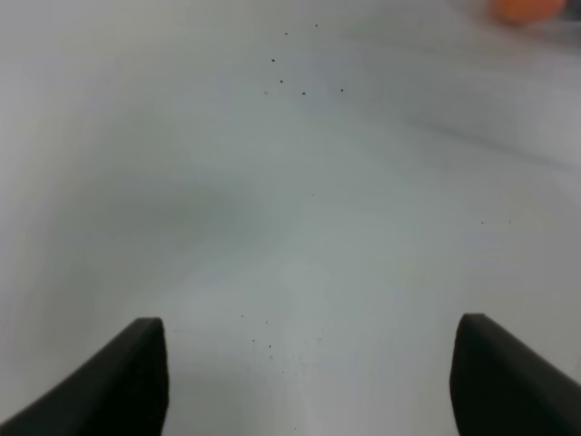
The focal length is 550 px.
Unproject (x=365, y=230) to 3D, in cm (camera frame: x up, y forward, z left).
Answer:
(-0.7, 42.3, -5.4)

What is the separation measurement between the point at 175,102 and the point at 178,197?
8.3 cm

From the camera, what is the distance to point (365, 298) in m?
0.41

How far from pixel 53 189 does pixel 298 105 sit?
205mm

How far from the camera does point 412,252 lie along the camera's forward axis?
418mm

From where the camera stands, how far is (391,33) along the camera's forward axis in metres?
0.47

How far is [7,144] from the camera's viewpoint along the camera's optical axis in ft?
1.46

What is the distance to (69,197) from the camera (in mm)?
431

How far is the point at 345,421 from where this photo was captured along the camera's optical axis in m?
0.38

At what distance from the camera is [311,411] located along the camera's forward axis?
0.38 m

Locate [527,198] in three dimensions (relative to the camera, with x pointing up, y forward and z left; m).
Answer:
(0.018, 0.431, -0.180)

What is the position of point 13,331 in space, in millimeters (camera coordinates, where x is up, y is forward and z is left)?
(-79, 399, 203)

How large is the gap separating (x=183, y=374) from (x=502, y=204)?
0.887 feet

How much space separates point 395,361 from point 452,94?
0.22 metres

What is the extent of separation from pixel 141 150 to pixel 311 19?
18.4cm

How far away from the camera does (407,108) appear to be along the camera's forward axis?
0.45 meters

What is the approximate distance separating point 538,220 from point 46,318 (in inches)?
14.73

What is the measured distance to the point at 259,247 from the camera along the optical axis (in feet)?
1.37
